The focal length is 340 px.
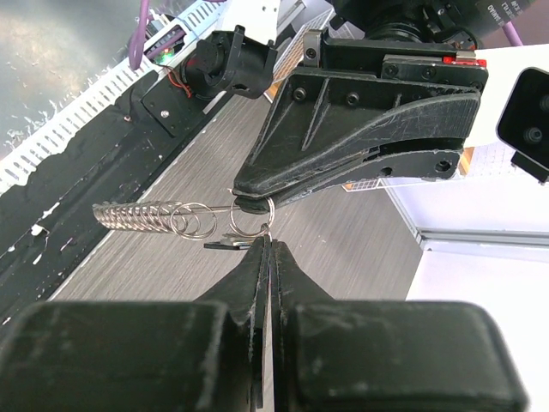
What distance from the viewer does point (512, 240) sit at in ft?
2.780

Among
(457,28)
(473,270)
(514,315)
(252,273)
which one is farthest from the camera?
(473,270)

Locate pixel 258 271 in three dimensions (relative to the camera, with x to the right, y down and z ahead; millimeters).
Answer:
(-5, 20, 102)

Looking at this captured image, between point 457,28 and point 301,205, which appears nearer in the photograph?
point 457,28

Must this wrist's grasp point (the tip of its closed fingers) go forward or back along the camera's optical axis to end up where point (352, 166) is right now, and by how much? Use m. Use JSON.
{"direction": "forward", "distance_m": 0.023}

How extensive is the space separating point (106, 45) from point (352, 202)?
55.7 cm

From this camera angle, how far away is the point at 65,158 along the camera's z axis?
0.400 metres

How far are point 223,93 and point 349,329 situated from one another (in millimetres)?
562

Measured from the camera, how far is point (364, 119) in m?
0.176

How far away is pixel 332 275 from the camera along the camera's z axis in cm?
71.6

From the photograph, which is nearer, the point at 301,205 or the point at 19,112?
the point at 19,112

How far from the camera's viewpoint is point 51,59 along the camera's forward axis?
392 millimetres

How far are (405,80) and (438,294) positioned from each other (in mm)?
860

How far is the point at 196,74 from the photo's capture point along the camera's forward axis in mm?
462

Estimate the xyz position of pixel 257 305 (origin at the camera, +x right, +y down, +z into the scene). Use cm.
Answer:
(-0.4, 2.3, 7.7)

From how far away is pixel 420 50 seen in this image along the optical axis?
0.171 meters

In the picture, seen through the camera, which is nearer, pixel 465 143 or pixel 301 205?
pixel 465 143

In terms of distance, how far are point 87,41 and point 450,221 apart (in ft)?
3.034

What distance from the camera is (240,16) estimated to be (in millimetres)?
392

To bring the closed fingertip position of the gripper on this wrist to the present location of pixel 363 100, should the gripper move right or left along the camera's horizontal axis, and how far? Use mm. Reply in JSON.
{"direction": "right", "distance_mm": 50}

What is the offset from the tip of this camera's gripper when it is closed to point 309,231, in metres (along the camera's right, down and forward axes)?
(0.070, 0.033, 0.523)

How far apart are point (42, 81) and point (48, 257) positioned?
20.5 centimetres

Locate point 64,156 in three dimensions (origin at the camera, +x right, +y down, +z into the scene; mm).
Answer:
(-253, -59, 400)

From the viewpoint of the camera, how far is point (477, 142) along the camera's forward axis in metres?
0.190

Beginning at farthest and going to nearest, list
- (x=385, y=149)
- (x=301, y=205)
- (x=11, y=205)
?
(x=301, y=205) → (x=11, y=205) → (x=385, y=149)

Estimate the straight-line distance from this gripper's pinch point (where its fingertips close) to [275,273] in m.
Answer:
0.048

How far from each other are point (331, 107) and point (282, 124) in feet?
0.096
